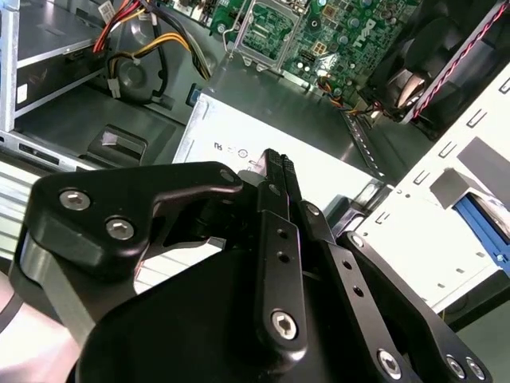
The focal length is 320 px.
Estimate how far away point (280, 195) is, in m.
0.124
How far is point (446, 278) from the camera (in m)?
0.493
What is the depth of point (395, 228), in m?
0.443
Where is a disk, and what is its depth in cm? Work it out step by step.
Pixel: (485, 227)
Endpoints: (481, 240), (499, 226)
Size in the image = √((499 - 481)² + (240 - 226)²) = 23 px
True size ≈ 2.1 cm
Depth = focal length × true size / size in the image = 320 × 2.1 / 23 = 29.2 cm
